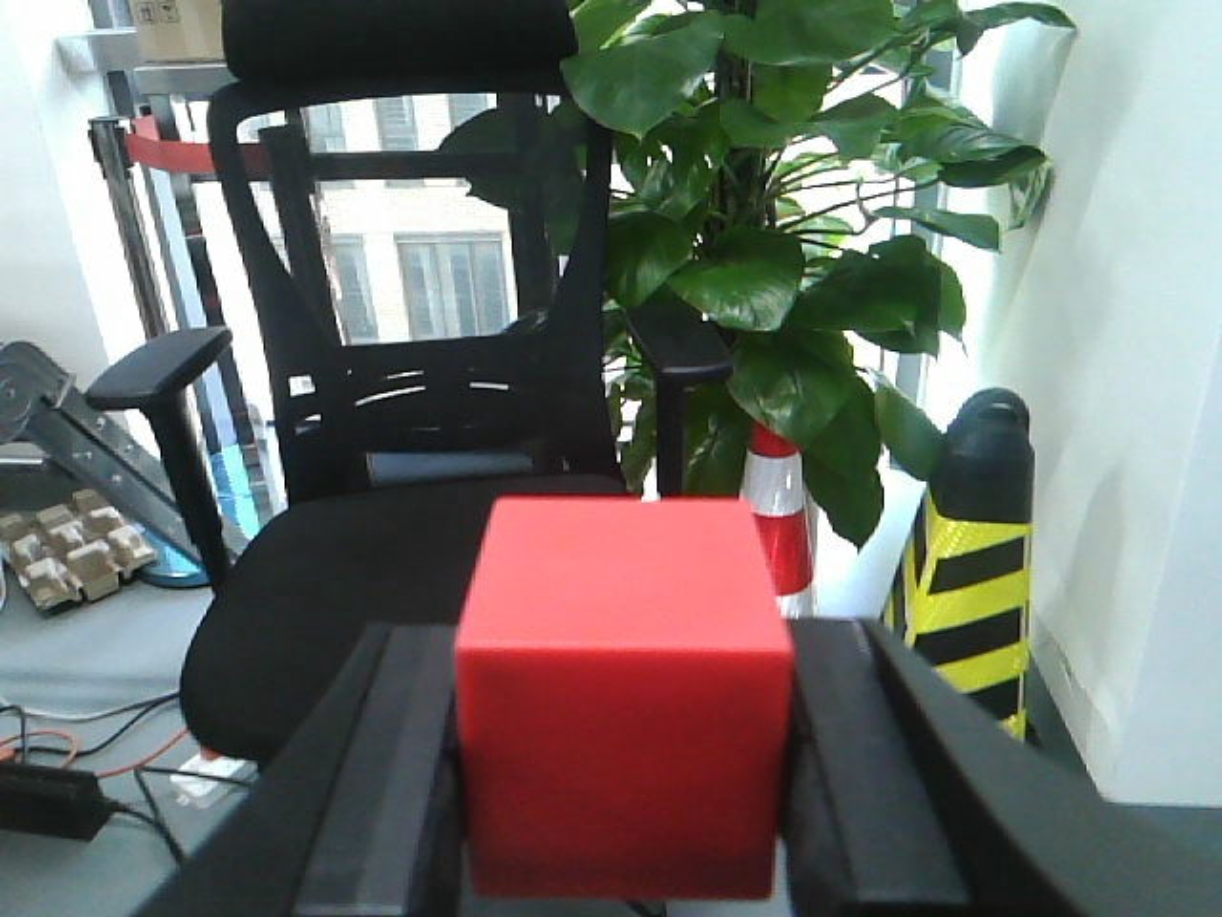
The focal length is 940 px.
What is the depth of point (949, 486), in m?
1.075
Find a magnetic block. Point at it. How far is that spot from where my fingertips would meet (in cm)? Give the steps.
Where the fingertips would meet: pixel (612, 660), depth ≈ 12.0 cm
Magnetic block: pixel (625, 654), depth ≈ 8.6 cm
Ahead = object depth − fingertip depth = 8.6 − 12.0 = -3.4 cm
Right of the fingertips ≈ 0.1 cm
Down from the fingertips ≈ -0.9 cm
Straight-line distance = √(ahead² + right² + down²) = √((-3.4)² + 0.1² + (-0.9)²) = 3.5 cm
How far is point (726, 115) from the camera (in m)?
1.168
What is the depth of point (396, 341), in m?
1.276
